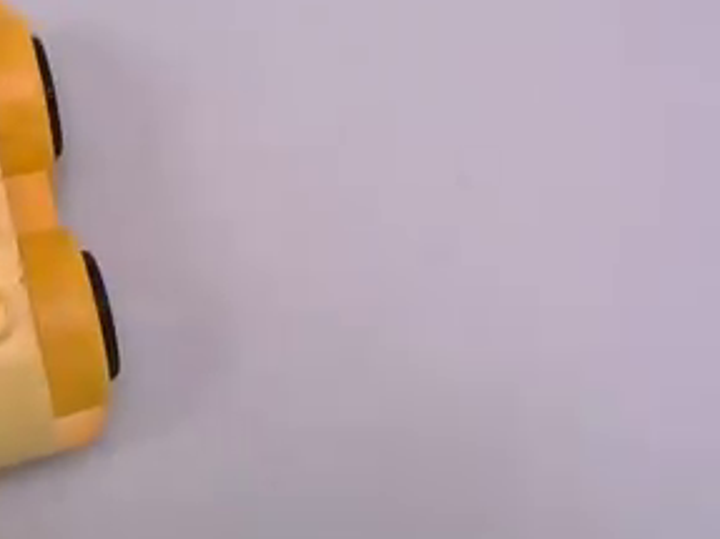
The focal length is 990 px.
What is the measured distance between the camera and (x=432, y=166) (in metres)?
0.24

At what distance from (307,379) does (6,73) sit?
0.298 feet

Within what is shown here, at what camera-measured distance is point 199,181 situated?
22.1 centimetres

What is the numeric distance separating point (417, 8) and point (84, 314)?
0.12 m

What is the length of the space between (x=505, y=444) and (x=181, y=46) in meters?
0.12

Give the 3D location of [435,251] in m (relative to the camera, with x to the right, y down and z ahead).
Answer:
(0.017, -0.005, 0.235)

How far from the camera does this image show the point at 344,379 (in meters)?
0.22

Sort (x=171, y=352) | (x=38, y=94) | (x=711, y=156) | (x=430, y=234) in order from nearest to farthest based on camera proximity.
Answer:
(x=38, y=94)
(x=171, y=352)
(x=430, y=234)
(x=711, y=156)

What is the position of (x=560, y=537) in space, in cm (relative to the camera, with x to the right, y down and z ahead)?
(4.3, 5.8, 22.9)

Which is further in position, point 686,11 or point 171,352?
point 686,11

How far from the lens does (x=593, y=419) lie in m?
0.24

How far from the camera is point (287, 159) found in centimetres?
22.9

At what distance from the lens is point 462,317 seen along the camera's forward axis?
23.3 centimetres

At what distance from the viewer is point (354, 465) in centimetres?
21.7

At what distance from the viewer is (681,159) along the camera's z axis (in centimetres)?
26.4

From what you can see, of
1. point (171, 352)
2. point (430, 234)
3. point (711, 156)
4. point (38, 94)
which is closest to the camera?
point (38, 94)

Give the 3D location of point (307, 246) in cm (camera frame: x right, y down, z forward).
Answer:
(-1.2, -0.5, 22.5)

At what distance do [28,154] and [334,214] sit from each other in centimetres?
7.4

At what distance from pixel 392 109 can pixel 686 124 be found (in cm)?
8.3

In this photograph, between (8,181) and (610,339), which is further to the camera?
(610,339)

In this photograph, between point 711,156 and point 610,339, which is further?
point 711,156

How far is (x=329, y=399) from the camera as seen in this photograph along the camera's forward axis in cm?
21.9

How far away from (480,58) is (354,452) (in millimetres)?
104
